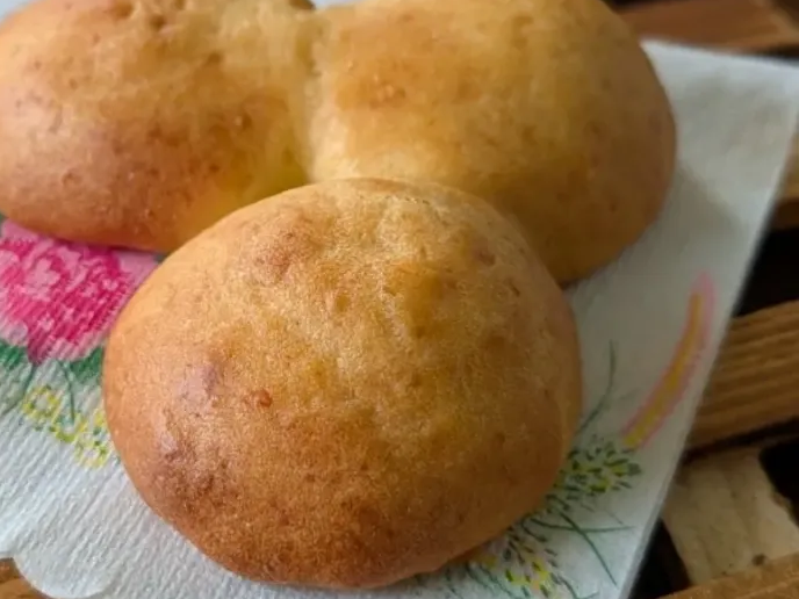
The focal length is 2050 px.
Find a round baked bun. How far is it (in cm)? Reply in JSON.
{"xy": [346, 382], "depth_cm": 24.8}
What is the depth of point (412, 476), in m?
0.25
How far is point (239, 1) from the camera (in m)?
0.29
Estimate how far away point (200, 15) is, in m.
0.29
